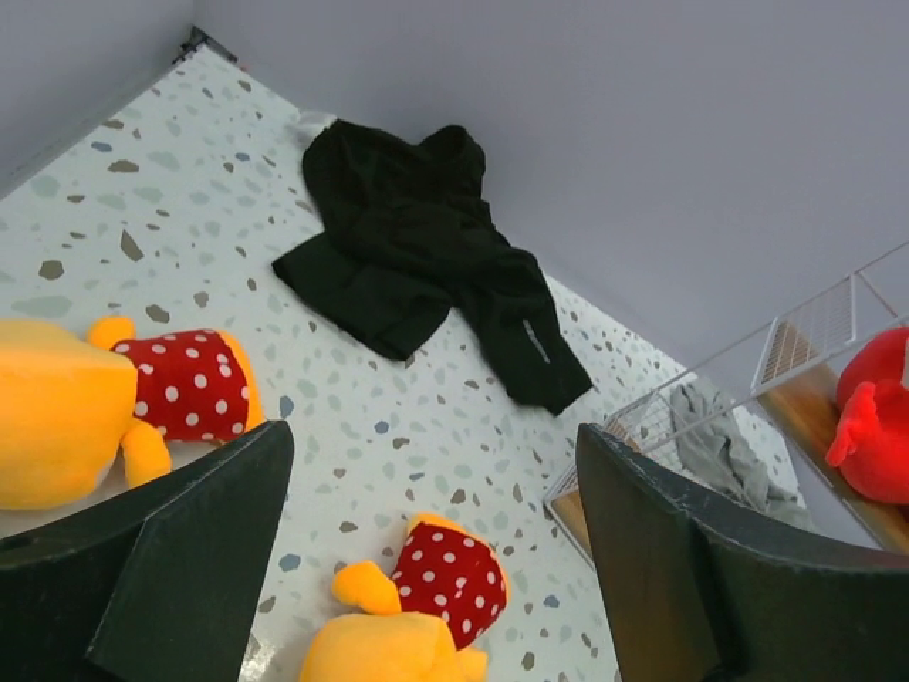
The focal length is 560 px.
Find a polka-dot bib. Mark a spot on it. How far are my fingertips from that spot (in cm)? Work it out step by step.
Where the fingertips would meet: at (432, 437), depth ≈ 14.8 cm
Polka-dot bib: at (193, 391), depth ≈ 34.6 cm
Forward = object depth - fingertip depth = 34.6 - 14.8 = 19.8 cm
Right of the fingertips ≈ -16.1 cm
Down from the fingertips ≈ 0.4 cm
Straight-line distance = sqrt(forward^2 + right^2 + down^2) = sqrt(19.8^2 + (-16.1)^2 + 0.4^2) = 25.5 cm
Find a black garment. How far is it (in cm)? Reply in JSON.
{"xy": [408, 249], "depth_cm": 58.2}
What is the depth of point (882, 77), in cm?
60.1
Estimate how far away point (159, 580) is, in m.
0.083
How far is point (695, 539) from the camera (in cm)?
7.8
